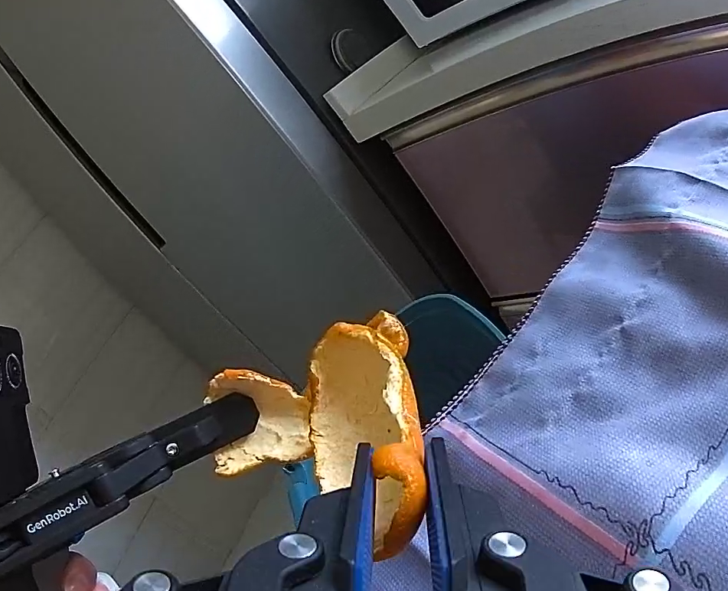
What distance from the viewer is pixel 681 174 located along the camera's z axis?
220 mm

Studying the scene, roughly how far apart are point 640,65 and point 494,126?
0.643 ft

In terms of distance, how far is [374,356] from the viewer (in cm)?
15.0

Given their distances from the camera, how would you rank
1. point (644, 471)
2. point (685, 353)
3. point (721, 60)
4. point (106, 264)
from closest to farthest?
point (644, 471), point (685, 353), point (721, 60), point (106, 264)

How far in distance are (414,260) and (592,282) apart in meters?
0.496

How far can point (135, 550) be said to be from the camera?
121.0cm

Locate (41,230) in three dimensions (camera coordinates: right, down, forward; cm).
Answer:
(-96.3, -21.6, 115.8)

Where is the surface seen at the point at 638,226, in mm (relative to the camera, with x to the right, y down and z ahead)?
(150, -41, 226)

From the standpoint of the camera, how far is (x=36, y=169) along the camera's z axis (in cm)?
98.1

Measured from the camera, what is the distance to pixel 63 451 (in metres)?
1.117

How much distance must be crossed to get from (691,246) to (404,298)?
0.534 metres

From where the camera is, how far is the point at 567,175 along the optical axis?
1.730 feet

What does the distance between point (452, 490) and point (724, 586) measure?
98 mm

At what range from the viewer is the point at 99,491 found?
140 millimetres

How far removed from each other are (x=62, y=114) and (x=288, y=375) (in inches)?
31.69

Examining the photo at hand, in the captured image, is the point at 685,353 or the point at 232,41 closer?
the point at 685,353

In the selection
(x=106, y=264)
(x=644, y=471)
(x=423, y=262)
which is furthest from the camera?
(x=106, y=264)

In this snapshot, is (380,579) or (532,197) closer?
(380,579)

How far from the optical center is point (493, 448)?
7.53 inches

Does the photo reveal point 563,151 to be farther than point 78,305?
No

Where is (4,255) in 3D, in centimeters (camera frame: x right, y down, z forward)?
(-104.7, -14.6, 107.0)

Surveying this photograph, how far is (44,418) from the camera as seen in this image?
109.7cm

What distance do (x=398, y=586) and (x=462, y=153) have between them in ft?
1.728
